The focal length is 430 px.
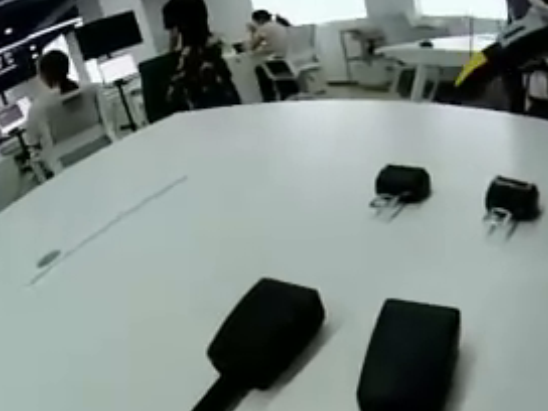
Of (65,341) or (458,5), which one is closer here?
(65,341)

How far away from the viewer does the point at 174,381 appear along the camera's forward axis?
264mm

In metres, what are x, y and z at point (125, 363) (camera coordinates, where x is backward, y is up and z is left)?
(-0.292, -0.114, 0.113)

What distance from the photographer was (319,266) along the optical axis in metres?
0.350

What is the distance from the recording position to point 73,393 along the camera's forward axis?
27.4cm

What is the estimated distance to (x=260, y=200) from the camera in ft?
1.637

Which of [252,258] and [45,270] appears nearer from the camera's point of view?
[252,258]

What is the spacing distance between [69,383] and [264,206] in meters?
0.279

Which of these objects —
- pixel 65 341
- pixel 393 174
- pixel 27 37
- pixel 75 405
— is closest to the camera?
pixel 75 405

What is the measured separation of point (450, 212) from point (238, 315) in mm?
241

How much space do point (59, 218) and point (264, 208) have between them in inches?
15.40

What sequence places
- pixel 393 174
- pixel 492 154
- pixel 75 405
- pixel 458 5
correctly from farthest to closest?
pixel 458 5, pixel 492 154, pixel 393 174, pixel 75 405

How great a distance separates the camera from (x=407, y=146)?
58.3 cm

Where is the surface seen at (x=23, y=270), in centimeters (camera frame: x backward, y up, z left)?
(-51.2, -6.7, 34.2)

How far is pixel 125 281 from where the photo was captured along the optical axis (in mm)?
404

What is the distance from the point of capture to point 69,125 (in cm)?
256.9

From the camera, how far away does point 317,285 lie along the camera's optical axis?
0.328 metres

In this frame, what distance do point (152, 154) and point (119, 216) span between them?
303 millimetres

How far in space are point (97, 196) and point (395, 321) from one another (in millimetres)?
601

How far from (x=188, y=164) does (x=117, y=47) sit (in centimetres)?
331.0

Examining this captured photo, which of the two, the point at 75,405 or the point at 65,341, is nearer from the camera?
the point at 75,405

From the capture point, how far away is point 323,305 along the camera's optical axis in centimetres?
28.2

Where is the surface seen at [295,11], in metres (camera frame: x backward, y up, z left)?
(-4.737, 2.364, -0.243)
